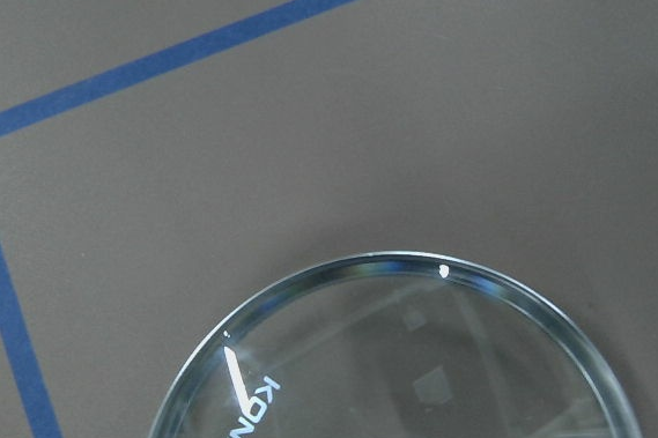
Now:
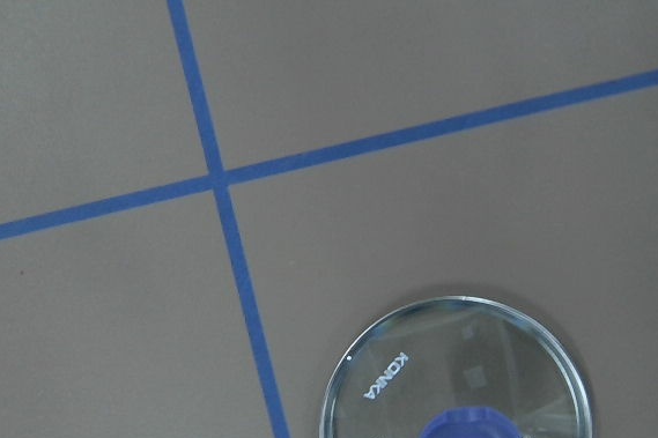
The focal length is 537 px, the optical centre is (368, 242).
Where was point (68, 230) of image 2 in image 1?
out of view
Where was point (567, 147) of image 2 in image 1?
[492, 9]
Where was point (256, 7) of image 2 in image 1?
out of view
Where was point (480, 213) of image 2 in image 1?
[377, 129]
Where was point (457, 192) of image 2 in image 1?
[334, 103]
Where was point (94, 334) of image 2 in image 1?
out of view
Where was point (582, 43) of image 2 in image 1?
out of view
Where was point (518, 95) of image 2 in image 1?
out of view
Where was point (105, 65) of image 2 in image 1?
out of view
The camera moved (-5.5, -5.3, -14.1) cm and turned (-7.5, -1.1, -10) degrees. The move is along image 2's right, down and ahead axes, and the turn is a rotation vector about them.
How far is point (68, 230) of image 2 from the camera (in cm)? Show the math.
Same point in image 1: out of view, so can't triangulate
Depth: about 35.1 cm
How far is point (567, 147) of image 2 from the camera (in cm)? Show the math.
Same point in image 1: (492, 9)
Lens distortion: small
Without the rotation = (492, 9) rotated by (7.5, 1.1, 10) degrees = (559, -53)
Parallax in y = -53 - 147 = -200 px
Pixels from centre = -53 - 242 = -295 px
Depth = (focal length * move down - pixels from centre * move ahead) / parallax = (537 * (-5.3) - (-295) * (-14.1)) / (-200) = (-2846.1 - 4159.5) / (-200) = -7005.6 / (-200) = 35.0 cm
